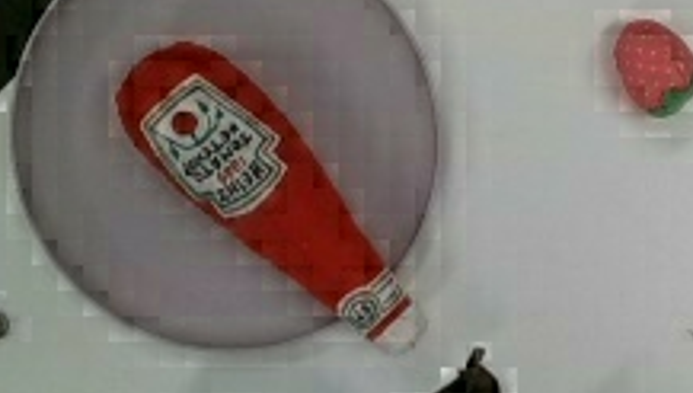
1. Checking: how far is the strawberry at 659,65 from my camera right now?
56.6 centimeters
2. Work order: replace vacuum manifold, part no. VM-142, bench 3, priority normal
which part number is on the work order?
VM-142
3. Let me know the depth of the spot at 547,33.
58.1 centimeters
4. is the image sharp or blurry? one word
Blurry
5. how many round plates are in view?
There is one round plate.
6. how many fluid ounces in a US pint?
16 US fluid ounces
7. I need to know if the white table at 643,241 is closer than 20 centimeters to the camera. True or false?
false
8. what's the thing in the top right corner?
It's a red strawberry, likely a toy, with light dots and a green leafy end.
